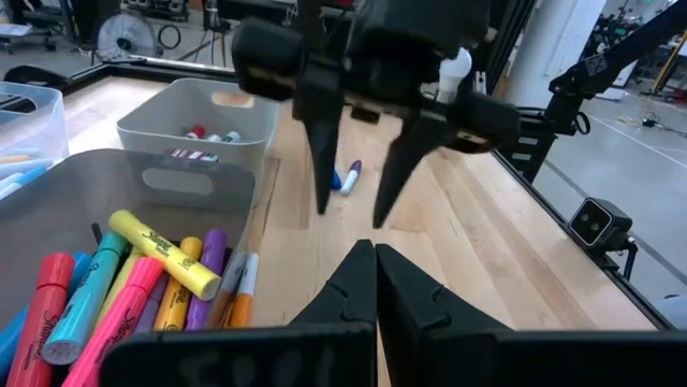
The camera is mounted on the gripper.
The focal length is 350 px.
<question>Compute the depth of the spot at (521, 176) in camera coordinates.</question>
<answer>~61.0 cm</answer>
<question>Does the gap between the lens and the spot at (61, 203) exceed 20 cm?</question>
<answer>yes</answer>
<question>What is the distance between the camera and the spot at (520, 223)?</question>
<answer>~47.2 cm</answer>
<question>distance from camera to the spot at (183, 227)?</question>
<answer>~32.8 cm</answer>
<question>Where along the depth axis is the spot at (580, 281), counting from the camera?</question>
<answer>~38.4 cm</answer>
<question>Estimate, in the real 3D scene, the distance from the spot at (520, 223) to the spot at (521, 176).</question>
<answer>~17.1 cm</answer>
